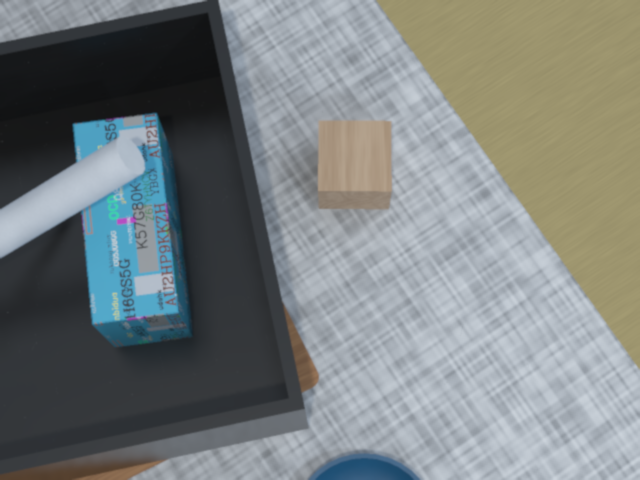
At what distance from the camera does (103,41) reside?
89.0 centimetres

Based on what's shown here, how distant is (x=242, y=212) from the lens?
38.28 inches

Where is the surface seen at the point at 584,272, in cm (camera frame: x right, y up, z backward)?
(31.1, -3.8, -167.4)

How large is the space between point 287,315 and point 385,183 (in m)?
0.113

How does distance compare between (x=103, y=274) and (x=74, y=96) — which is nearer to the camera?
(x=103, y=274)

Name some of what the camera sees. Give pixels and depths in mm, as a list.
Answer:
- box [135, 241]: 873 mm

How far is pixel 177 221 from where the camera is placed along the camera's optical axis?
3.108ft

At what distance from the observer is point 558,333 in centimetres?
95.5

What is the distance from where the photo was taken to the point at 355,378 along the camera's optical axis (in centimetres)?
95.0

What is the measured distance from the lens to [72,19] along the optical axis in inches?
39.71

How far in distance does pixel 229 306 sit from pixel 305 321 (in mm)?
52

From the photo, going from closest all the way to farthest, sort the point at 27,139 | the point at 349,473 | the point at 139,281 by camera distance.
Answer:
the point at 139,281 < the point at 349,473 < the point at 27,139

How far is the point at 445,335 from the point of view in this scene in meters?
0.955

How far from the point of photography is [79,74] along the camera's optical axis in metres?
0.935

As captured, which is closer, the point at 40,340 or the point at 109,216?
the point at 109,216

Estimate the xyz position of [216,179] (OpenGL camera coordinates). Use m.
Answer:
(-0.071, 0.042, -0.978)

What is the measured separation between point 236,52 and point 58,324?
0.743ft

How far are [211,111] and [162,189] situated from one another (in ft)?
0.411
